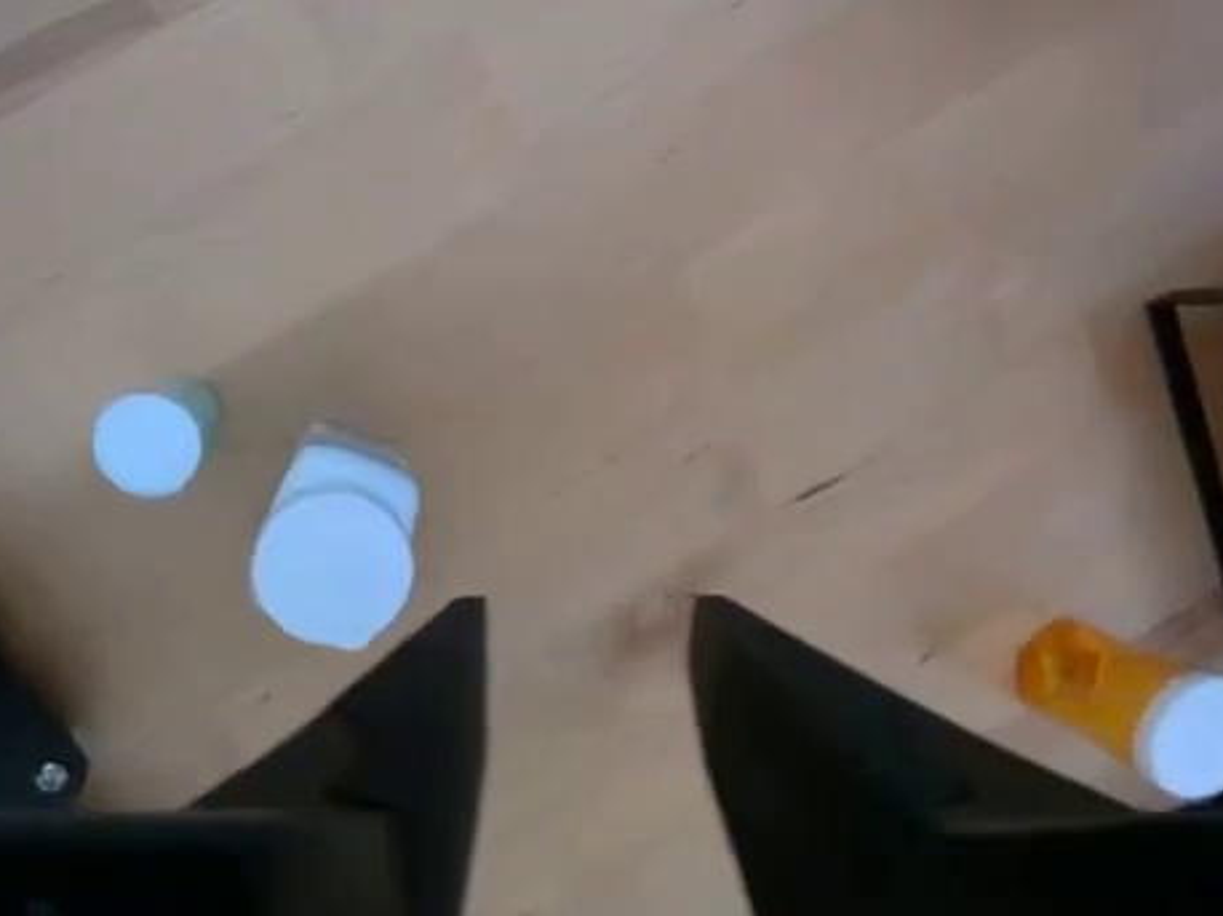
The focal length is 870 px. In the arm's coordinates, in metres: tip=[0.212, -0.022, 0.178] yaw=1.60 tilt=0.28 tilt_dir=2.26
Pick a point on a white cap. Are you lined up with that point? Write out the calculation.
White cap: at (1200, 730)
Spot straight below the gripper: (411, 449)
Error right in the image ≈ 0.262 m
Error up in the image ≈ -0.098 m
Image right, in the arm's axes = (cos(yaw), sin(yaw)) = (cos(1.60), sin(1.60)) = (-0.029, 1.000)
Image up, in the arm's axes = (-sin(yaw), cos(yaw)) = (-1.000, -0.029)
Move = error right × image right + error up × image up = 0.262 × (-0.029, 1.000) + (-0.098) × (-1.000, -0.029) = (0.090, 0.265) m
Target = tip + move = (0.212, -0.022) + (0.090, 0.265) = (0.302, 0.243) m
Distance to move = √(0.090² + 0.265²) = 0.280 m
Lined up (within 0.02 m)? 0.280 ≥ 0.02, so no
